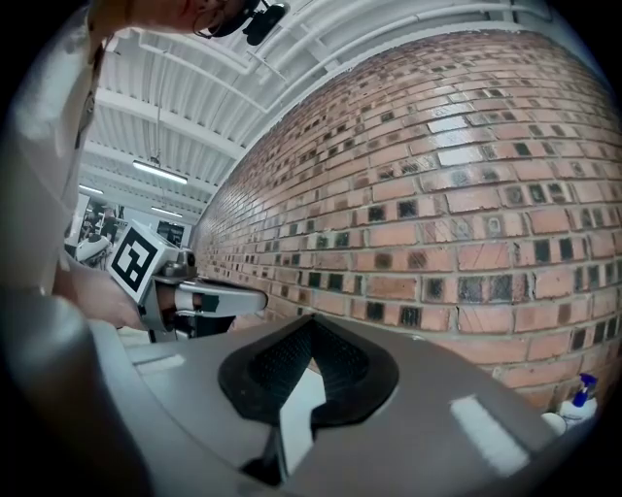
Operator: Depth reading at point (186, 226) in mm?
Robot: approx. 4009 mm
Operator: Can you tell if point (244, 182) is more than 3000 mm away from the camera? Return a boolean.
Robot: false
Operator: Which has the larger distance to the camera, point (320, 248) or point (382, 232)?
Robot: point (320, 248)
